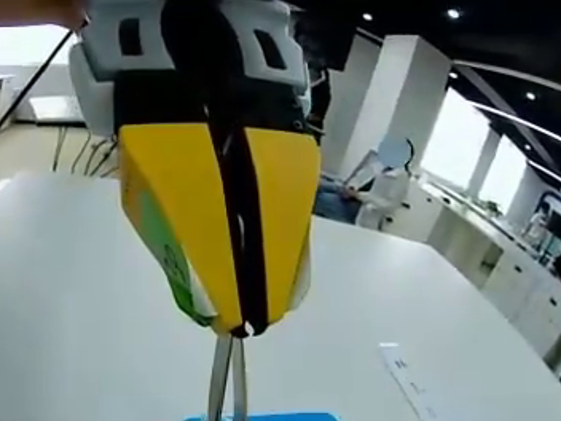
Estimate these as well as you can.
depth of pixel (507, 380):
46.7 centimetres
depth of pixel (402, 415):
31.6 centimetres
depth of pixel (249, 391):
28.0 centimetres
depth of pixel (402, 149):
230.7 centimetres
